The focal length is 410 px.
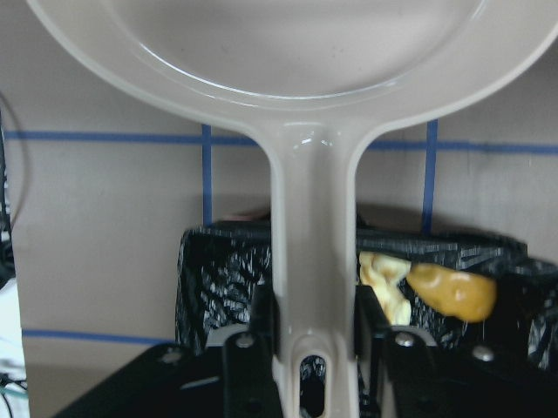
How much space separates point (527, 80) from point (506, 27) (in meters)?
0.28

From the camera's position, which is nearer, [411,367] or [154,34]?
[411,367]

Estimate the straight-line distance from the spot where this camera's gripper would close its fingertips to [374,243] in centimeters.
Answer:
18.9

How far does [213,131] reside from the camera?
1.442 feet

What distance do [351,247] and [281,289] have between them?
0.03 m

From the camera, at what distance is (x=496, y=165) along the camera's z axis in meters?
0.42

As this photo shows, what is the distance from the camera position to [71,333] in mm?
495

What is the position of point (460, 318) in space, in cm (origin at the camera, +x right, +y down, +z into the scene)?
(15.2, 9.6, 35.4)

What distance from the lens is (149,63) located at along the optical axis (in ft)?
0.61

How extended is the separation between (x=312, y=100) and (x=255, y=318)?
11.1cm

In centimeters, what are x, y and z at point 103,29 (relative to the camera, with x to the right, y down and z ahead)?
(-7.8, -7.6, 17.3)

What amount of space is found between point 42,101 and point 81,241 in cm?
16.2

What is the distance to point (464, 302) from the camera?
34.4cm

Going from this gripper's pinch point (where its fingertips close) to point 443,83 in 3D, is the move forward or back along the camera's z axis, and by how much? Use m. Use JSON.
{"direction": "forward", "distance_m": 0.022}

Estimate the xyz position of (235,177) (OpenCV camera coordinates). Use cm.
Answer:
(-5.5, -3.4, 44.6)

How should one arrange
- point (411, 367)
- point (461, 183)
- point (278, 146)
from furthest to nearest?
point (461, 183) → point (278, 146) → point (411, 367)

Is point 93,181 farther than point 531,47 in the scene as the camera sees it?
Yes

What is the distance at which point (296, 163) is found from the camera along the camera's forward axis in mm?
149

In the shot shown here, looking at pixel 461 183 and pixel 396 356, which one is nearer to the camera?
pixel 396 356

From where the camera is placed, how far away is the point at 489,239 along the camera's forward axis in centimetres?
40.3

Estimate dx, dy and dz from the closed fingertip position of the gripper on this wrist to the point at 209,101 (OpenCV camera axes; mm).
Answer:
(-45, -85, 18)

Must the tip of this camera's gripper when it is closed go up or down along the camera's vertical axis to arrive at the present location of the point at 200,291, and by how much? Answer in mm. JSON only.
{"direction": "down", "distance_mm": 40}

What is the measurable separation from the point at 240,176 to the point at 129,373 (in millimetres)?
356

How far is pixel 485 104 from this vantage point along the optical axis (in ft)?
1.35

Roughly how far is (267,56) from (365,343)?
0.14m

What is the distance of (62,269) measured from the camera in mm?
482

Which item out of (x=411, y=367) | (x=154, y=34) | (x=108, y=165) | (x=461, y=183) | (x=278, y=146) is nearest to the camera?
(x=411, y=367)
